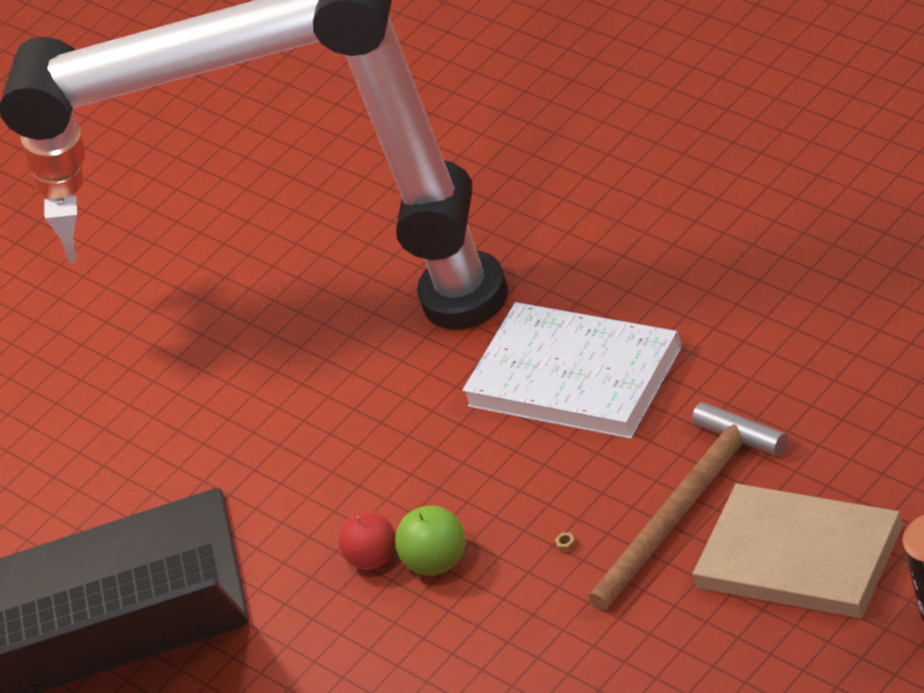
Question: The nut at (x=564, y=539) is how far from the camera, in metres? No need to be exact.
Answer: Around 3.6 m.

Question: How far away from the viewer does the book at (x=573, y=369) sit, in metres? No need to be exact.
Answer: Around 3.7 m.

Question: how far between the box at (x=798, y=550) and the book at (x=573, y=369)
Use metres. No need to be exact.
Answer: Around 0.4 m.

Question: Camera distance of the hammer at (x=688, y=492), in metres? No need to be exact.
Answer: Around 3.6 m.

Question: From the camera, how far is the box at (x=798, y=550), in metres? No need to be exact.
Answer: Around 3.5 m.

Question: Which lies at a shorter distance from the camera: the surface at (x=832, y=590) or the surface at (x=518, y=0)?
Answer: The surface at (x=832, y=590).

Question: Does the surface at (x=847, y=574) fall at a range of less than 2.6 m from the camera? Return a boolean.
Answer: False

